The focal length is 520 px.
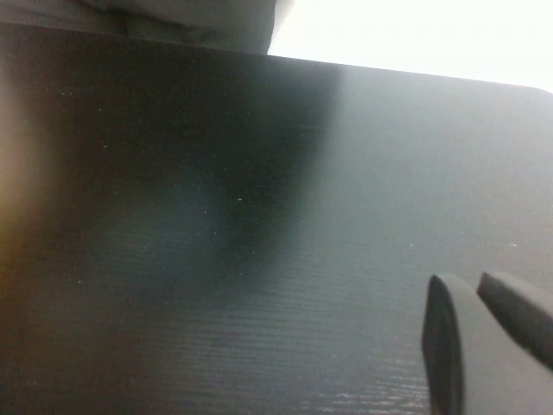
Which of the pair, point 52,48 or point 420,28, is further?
point 420,28

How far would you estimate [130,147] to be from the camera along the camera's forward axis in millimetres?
440

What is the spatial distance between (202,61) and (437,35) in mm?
355

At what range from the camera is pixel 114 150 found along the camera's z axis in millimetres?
434

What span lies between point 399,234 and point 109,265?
8.44 inches

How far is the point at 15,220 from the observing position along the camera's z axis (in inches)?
14.12

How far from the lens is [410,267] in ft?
1.25

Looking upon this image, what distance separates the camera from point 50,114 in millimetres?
457

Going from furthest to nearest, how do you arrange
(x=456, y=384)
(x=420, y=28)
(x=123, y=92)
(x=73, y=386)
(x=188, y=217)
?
1. (x=420, y=28)
2. (x=123, y=92)
3. (x=188, y=217)
4. (x=73, y=386)
5. (x=456, y=384)

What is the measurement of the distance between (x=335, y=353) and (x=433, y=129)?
0.30 m

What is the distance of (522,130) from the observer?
21.88 inches

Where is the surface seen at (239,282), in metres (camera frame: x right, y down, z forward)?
(-0.023, 0.042, 0.348)

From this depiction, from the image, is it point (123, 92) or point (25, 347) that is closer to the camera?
point (25, 347)

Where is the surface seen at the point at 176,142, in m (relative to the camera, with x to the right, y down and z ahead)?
(-0.085, -0.067, 0.456)

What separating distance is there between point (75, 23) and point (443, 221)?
19.87 inches

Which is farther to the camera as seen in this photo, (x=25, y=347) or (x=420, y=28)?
(x=420, y=28)

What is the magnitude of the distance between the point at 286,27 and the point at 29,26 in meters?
0.33

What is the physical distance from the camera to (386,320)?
1.113ft

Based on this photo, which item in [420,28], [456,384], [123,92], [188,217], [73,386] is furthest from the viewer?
[420,28]

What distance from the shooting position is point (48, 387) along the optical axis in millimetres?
270

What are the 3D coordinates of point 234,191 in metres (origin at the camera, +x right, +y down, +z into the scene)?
(-0.032, -0.022, 0.420)

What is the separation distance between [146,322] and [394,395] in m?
0.15

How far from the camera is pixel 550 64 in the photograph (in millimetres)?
714
